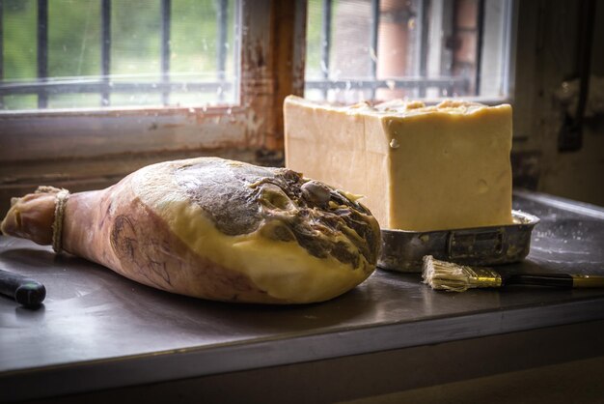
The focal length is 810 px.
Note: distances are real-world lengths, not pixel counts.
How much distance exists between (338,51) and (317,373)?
128 cm

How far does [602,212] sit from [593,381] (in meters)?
0.63

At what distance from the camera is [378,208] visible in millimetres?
1527

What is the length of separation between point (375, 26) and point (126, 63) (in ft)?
2.51

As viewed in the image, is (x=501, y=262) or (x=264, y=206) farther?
(x=501, y=262)

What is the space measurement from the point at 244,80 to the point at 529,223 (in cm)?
88

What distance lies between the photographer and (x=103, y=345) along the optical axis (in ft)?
3.63

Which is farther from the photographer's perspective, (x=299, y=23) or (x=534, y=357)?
(x=299, y=23)

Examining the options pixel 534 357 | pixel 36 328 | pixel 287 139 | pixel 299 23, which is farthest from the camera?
pixel 299 23

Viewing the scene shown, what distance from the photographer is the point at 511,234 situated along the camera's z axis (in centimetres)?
155

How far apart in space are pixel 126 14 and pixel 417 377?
1166 mm

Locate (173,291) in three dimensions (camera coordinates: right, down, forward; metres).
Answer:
(-0.21, 0.15, 1.31)

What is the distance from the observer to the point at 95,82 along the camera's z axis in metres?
1.97

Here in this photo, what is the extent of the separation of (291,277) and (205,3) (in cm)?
107

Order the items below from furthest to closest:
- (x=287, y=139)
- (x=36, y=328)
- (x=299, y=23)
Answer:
(x=299, y=23) → (x=287, y=139) → (x=36, y=328)

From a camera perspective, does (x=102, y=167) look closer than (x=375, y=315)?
No

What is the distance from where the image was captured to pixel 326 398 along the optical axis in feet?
4.12

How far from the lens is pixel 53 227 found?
60.6 inches

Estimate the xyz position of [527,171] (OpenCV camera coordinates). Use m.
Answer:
(0.72, -0.10, 2.60)

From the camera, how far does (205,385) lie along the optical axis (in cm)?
114

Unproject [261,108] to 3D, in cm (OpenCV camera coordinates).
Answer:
(-11, -24, 212)

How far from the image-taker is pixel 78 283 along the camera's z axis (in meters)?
1.40

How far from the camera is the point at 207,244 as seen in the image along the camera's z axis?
1.24m
